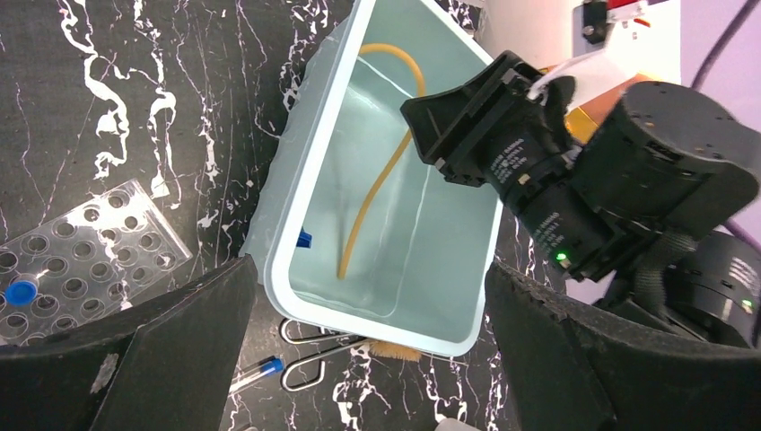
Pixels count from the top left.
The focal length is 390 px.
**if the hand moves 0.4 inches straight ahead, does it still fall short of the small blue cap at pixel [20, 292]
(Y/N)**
Y.

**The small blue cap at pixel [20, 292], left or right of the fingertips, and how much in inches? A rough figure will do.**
Left by 8 inches.

